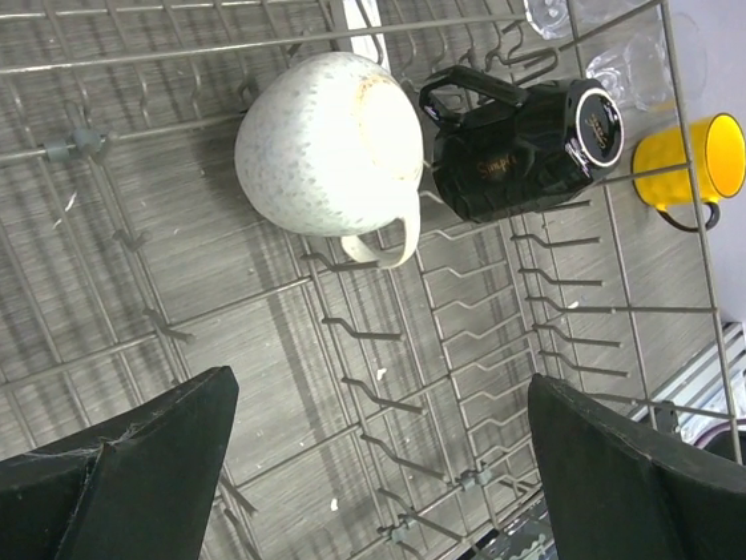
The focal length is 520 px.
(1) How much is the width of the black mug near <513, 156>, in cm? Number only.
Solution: 8.1
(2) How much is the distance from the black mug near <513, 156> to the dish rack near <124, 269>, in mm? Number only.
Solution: 251
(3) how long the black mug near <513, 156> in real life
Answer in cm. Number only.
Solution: 12.3
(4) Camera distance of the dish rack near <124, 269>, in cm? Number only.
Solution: 31.6
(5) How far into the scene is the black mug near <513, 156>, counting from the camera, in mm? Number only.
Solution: 327
